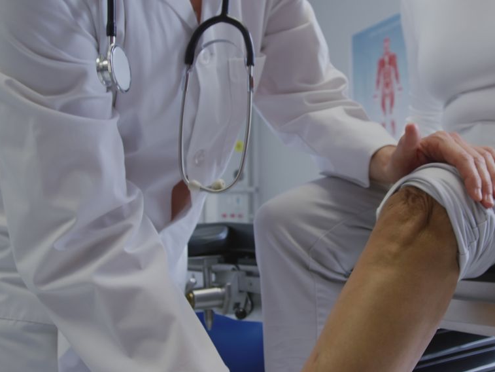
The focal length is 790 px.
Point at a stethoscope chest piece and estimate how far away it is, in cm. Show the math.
Position in the image: (114, 69)
Edges: (109, 43), (118, 90)
Apparent span = sqrt((118 - 109)^2 + (90 - 43)^2) = 48 px
True span ≈ 6.5 cm
Distance from the camera = focal length * true span / apparent span = 790 * 6.5 / 48 = 107.0 cm
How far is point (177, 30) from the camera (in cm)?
121.5
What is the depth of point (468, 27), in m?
1.54
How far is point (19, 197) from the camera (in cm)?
103.8
